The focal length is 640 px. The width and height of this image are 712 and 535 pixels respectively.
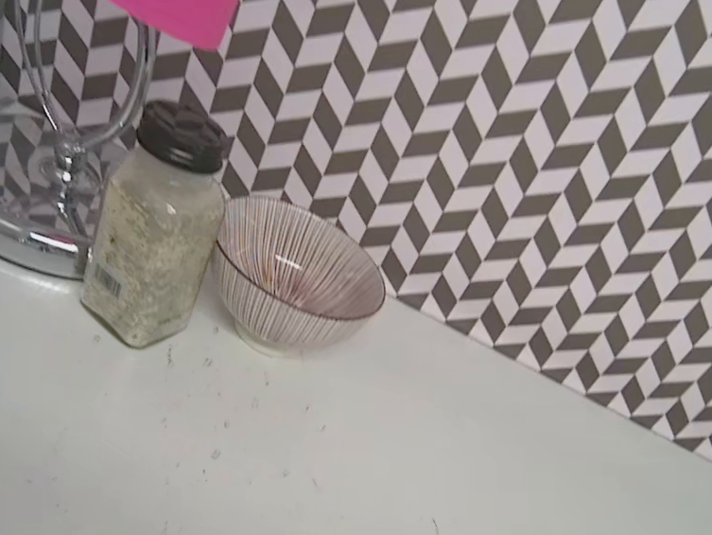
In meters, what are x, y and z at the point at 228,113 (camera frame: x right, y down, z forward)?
(-0.099, -0.107, 0.521)

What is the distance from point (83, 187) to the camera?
1.350 ft

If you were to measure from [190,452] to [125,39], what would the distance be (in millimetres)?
324

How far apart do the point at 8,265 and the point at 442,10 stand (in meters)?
0.328

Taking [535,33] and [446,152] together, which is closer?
[535,33]

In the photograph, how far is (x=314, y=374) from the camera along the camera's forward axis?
0.413 metres

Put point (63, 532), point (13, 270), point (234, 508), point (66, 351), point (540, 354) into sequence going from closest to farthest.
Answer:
point (63, 532) < point (234, 508) < point (66, 351) < point (13, 270) < point (540, 354)

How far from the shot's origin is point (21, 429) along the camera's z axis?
0.277 metres

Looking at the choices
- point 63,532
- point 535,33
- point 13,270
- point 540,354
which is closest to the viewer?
point 63,532

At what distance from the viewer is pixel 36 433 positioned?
28.0 centimetres

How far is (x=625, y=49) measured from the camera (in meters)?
0.482

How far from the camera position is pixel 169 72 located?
511 mm

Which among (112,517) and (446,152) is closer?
(112,517)

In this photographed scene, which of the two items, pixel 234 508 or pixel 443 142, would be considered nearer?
pixel 234 508

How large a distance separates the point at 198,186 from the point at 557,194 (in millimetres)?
311

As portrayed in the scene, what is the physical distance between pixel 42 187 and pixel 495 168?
32.8 cm

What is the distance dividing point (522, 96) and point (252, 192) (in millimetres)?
219

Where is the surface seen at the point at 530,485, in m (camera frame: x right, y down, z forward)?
(0.120, 0.141, 0.427)

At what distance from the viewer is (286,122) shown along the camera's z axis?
52.0 centimetres

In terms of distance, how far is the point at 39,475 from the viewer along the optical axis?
0.862 feet

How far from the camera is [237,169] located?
1.765ft

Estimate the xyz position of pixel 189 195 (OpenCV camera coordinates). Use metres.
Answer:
(-0.082, -0.030, 0.322)

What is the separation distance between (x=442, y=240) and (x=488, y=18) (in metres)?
0.155
